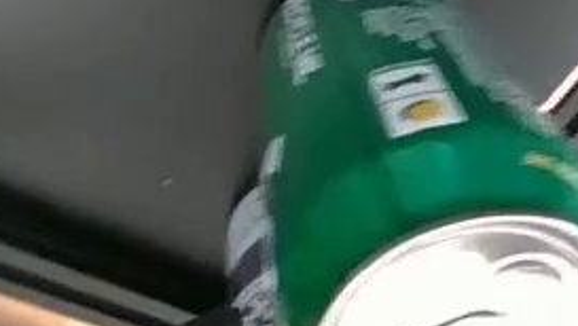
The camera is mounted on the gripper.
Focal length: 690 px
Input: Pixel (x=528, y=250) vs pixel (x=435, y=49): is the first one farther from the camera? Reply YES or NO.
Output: NO.
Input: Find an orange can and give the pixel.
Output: Orange can not found.
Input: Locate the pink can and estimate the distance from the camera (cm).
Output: Pink can not found.
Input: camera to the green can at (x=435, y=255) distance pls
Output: Approx. 10.1 centimeters.
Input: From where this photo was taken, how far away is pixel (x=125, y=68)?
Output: Approx. 21.7 centimeters.
